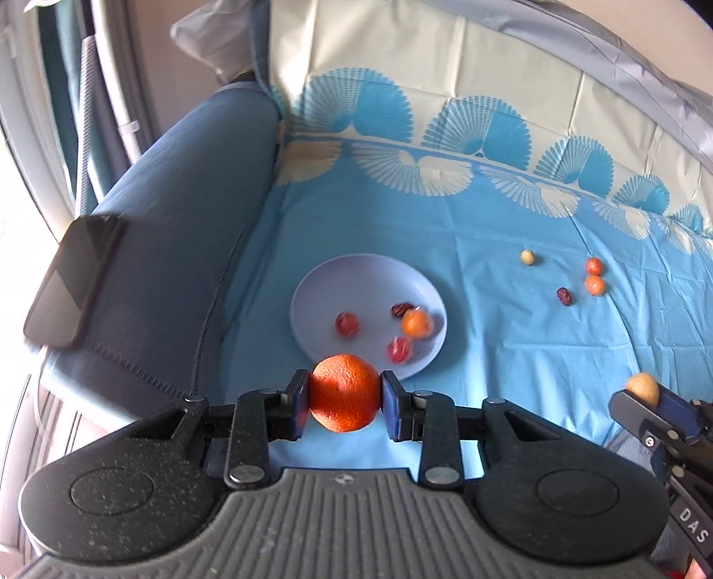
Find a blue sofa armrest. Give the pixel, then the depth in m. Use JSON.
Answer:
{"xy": [178, 214], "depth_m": 0.337}

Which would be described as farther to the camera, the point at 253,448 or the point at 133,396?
the point at 133,396

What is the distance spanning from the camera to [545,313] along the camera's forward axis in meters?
0.449

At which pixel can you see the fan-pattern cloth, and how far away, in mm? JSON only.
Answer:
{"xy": [446, 111], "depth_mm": 609}

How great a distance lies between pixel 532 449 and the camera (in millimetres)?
64

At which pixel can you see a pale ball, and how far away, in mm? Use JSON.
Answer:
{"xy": [527, 256], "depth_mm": 501}

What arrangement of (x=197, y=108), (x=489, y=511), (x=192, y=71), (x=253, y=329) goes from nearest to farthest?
(x=489, y=511) → (x=253, y=329) → (x=197, y=108) → (x=192, y=71)

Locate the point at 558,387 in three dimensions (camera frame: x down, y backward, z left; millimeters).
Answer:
(122, -371, -285)

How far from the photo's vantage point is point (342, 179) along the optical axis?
2.037 ft

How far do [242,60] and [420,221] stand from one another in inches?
21.16

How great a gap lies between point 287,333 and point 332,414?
0.889 feet

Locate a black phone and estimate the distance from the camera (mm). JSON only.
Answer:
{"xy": [73, 279], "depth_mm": 230}

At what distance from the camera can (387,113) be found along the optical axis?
2.036ft

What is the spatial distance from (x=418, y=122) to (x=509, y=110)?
216 mm

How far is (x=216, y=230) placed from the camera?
1.297 ft

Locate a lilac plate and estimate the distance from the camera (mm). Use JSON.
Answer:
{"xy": [356, 275], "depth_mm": 459}

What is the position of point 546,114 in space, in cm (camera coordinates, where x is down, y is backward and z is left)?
(-42.2, -57.8, -45.7)

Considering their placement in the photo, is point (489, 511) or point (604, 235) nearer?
point (489, 511)

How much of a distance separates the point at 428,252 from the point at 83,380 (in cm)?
48.6

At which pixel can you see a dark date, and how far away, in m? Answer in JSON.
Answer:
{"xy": [401, 309], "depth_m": 0.419}

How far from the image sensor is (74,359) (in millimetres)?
200

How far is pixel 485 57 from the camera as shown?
518mm

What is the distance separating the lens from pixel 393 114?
621mm
